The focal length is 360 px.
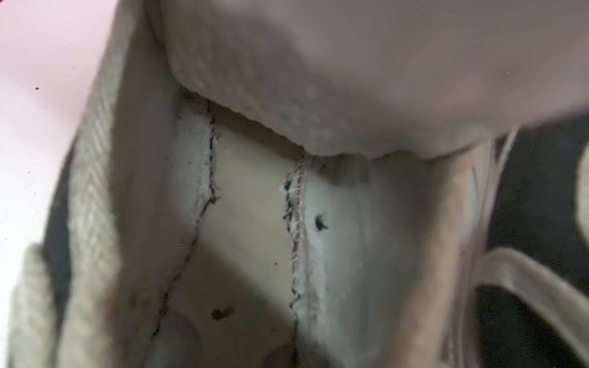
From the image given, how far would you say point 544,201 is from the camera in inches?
3.68

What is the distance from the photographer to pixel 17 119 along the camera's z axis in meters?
0.204

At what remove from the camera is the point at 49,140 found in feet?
0.639

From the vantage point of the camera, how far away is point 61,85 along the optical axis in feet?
0.752

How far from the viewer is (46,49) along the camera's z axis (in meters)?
0.256
